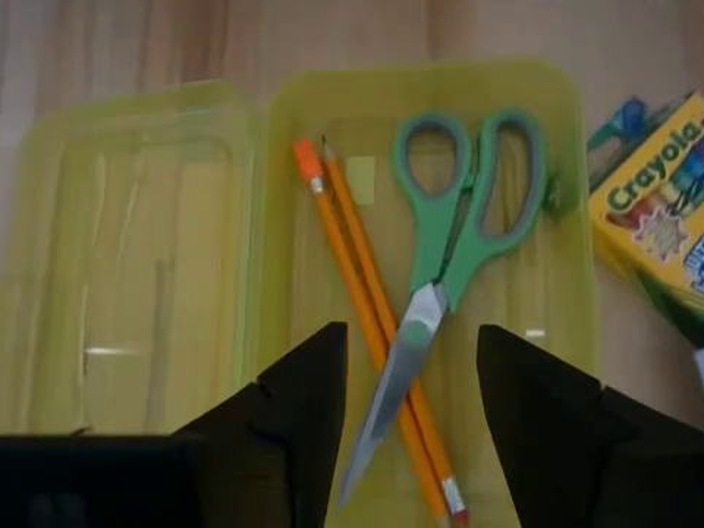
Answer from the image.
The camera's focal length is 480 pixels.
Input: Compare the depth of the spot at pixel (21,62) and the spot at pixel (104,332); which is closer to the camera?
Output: spot at pixel (104,332)
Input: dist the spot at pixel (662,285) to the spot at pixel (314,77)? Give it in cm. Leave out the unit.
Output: 19.3
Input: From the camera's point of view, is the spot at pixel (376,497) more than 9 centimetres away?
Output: yes
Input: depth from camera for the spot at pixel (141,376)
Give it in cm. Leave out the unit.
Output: 24.0
